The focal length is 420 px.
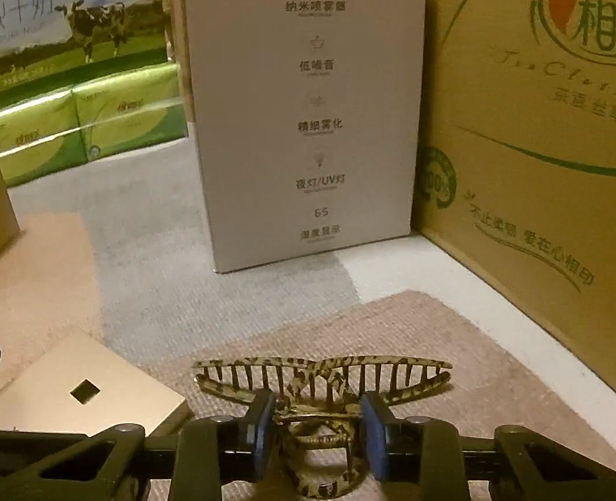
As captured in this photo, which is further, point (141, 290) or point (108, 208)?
point (108, 208)

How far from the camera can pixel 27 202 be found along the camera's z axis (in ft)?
1.278

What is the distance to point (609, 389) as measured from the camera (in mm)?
163

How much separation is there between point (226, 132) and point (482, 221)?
0.149m

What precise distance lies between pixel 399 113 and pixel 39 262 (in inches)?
10.77

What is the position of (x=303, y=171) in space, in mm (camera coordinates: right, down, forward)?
(-3, -45, 243)

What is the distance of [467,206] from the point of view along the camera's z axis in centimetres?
24.2

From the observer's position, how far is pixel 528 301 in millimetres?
211

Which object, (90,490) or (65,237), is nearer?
(90,490)

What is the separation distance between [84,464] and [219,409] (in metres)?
0.099

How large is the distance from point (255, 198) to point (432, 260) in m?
0.115

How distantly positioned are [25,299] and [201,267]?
0.126 meters

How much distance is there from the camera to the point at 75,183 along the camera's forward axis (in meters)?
0.415

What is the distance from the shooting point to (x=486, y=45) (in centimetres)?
19.1

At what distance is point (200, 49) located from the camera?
19.2 centimetres

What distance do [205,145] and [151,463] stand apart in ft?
0.560

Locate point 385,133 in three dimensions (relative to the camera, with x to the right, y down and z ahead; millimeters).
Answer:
(45, -70, 247)

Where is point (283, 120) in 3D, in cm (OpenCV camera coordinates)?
(-1.3, -7.0, 22.4)

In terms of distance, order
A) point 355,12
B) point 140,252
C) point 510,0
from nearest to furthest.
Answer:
1. point 510,0
2. point 355,12
3. point 140,252

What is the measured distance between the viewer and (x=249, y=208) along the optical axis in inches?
9.60

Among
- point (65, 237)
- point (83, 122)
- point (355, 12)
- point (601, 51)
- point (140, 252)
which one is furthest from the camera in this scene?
point (83, 122)

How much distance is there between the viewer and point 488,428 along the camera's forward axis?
0.156m

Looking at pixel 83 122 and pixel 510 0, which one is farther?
pixel 83 122
